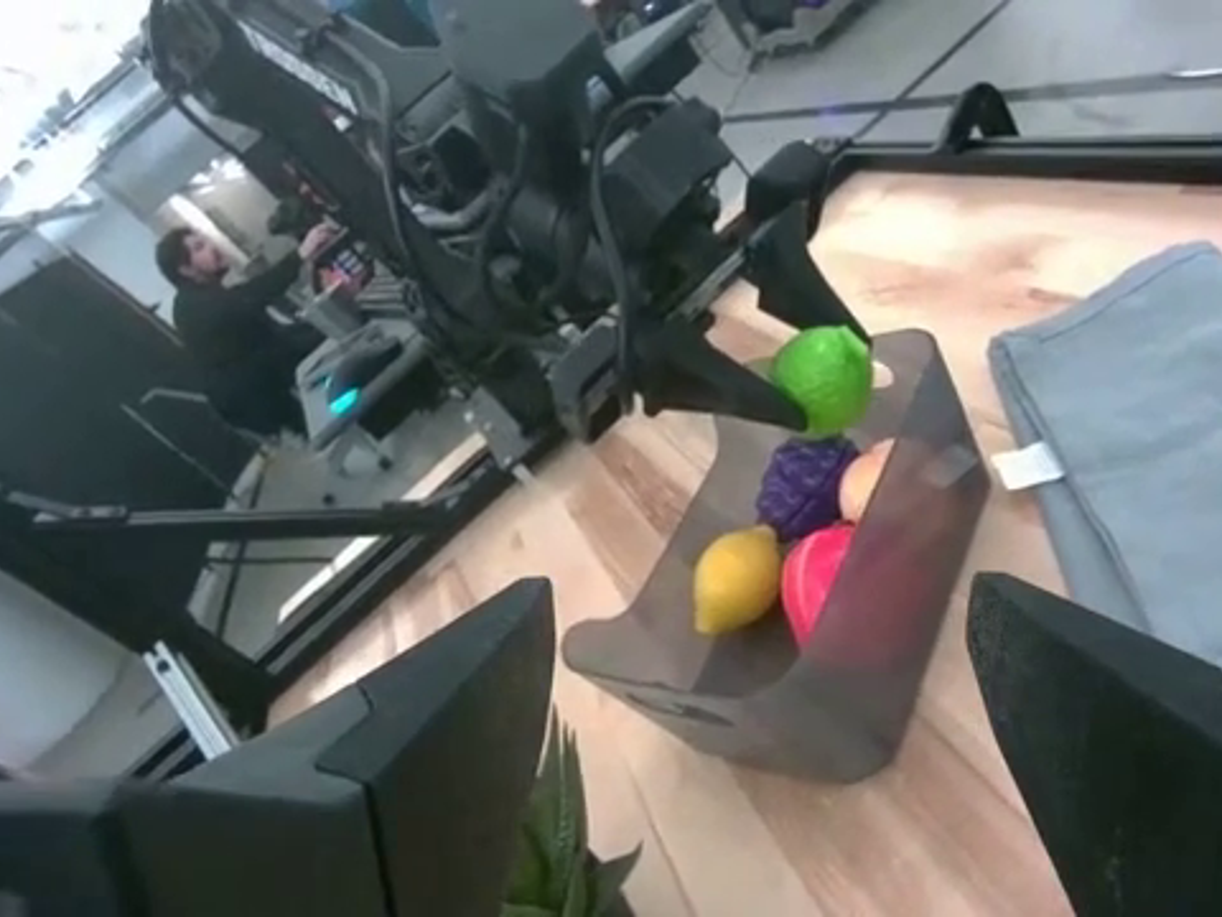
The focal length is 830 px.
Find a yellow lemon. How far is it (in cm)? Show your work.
Pixel: (737, 571)
Edge pixels: (738, 531), (738, 627)
Size in the image = 627 - 531 = 96 px
Real size: about 4.8 cm
Depth = focal length * real size / size in the image = 830 * 4.8 / 96 = 41.5 cm
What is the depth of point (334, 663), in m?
0.71
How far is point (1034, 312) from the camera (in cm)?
47.3
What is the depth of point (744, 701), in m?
0.29
